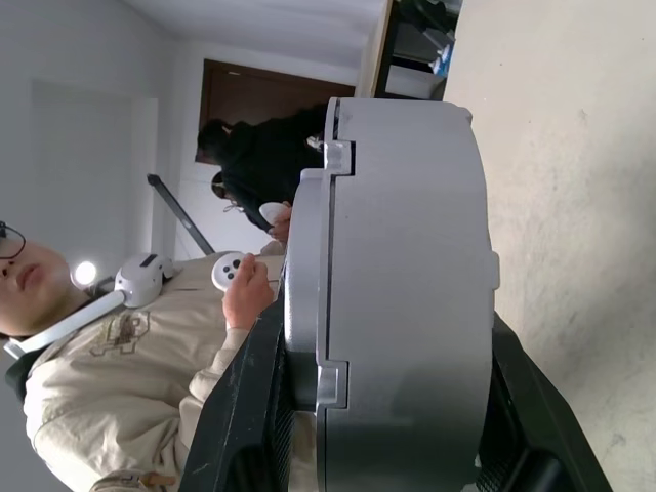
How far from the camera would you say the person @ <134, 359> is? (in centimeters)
59.3 cm
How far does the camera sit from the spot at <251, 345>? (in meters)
0.072 m
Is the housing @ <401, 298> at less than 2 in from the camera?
nope
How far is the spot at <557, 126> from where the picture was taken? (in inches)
12.5 in
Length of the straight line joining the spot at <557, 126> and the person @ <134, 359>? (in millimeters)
593 mm
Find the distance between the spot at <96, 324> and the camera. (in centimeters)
65.7 cm
